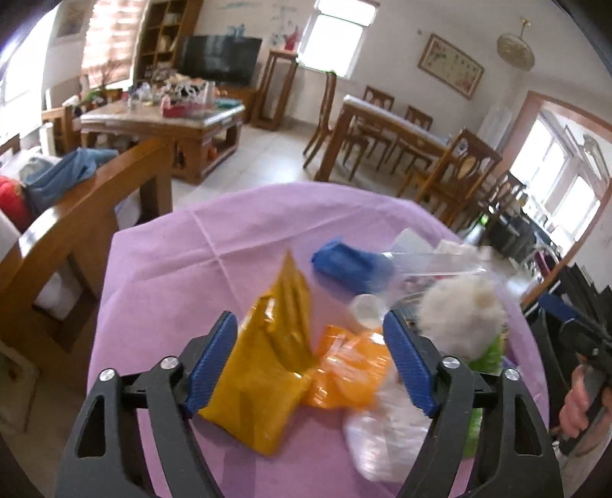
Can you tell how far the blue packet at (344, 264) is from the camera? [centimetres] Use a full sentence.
The blue packet at (344, 264) has a depth from the camera of 23.4 centimeters.
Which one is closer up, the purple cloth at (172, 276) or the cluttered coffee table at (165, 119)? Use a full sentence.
Looking at the purple cloth at (172, 276) and the cluttered coffee table at (165, 119), the camera sits closer to the purple cloth.
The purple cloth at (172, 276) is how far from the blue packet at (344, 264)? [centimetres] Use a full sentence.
In the real scene, the blue packet at (344, 264) and the purple cloth at (172, 276) are separated by 16.3 centimeters, point to point.
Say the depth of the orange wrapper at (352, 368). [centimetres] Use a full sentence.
The distance from the camera to the orange wrapper at (352, 368) comes out to 15.2 centimeters.
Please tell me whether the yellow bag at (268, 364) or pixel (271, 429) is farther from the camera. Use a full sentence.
Given the yellow bag at (268, 364) and pixel (271, 429), the farther one from the lens is the yellow bag at (268, 364).
